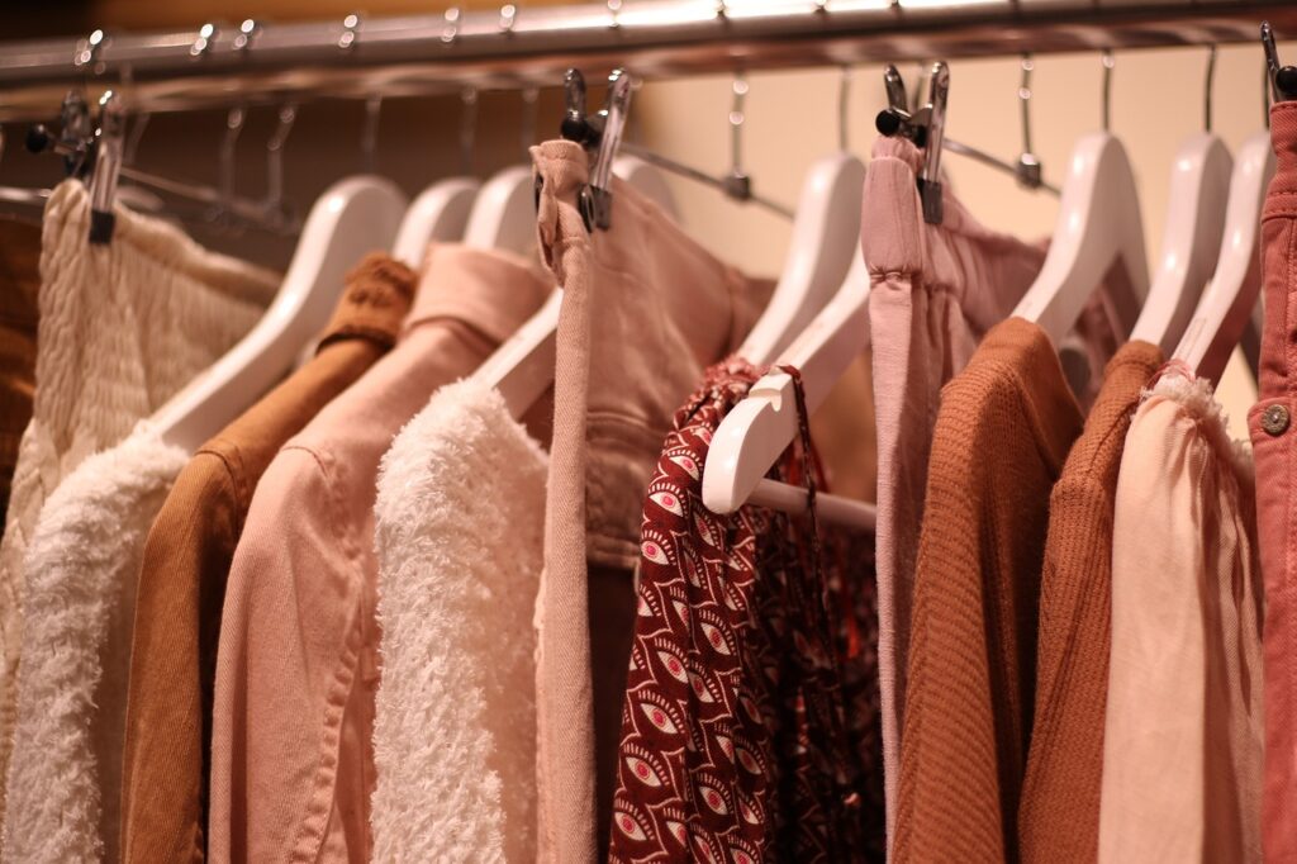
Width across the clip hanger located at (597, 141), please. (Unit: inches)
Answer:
1.1 inches
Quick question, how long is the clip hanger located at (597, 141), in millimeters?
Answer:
78 millimeters
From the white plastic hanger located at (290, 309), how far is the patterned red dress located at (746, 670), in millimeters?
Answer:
407 millimeters
